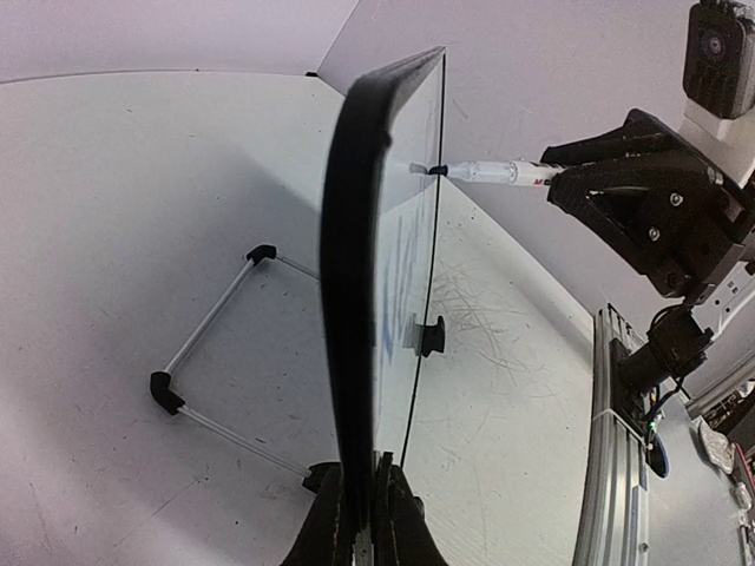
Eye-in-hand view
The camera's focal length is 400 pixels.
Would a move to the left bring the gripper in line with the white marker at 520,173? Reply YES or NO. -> NO.
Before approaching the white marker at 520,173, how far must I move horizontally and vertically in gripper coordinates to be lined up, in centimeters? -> 6.1 cm to the right, 5.9 cm up.
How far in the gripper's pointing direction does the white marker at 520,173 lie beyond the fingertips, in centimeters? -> 9.1 cm.
